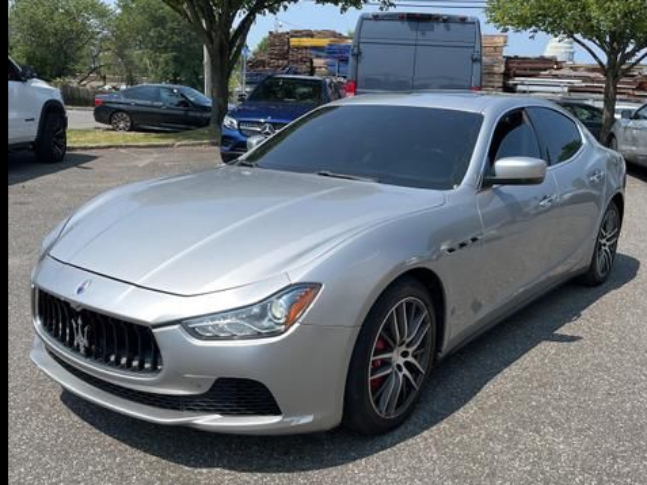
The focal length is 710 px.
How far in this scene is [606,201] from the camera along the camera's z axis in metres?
5.27

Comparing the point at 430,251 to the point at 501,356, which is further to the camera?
the point at 501,356

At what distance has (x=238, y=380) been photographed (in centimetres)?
262

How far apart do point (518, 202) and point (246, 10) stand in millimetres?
16602

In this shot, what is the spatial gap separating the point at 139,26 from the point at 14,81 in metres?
62.8

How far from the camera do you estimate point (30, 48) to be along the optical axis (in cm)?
5382

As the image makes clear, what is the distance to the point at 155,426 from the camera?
3.08 meters

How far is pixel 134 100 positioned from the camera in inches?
758

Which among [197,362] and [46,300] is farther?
[46,300]

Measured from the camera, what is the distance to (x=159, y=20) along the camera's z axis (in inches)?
2738

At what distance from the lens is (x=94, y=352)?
110 inches

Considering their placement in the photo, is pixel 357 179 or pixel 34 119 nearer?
pixel 357 179

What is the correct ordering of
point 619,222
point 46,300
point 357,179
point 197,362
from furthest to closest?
point 619,222, point 357,179, point 46,300, point 197,362

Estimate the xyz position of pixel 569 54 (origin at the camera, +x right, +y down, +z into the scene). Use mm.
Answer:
(12908, -9872, 37451)

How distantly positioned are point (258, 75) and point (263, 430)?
3149 centimetres

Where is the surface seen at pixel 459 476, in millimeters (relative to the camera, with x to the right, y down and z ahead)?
(533, 919, 2764)

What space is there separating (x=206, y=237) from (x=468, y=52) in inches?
405

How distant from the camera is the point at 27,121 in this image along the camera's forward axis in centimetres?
1062

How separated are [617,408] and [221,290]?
209 cm

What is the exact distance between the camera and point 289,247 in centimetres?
285

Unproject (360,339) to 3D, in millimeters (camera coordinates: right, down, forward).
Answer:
(146, 387, 2823)

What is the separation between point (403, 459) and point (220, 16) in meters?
16.8

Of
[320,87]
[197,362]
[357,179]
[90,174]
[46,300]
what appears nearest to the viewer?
[197,362]
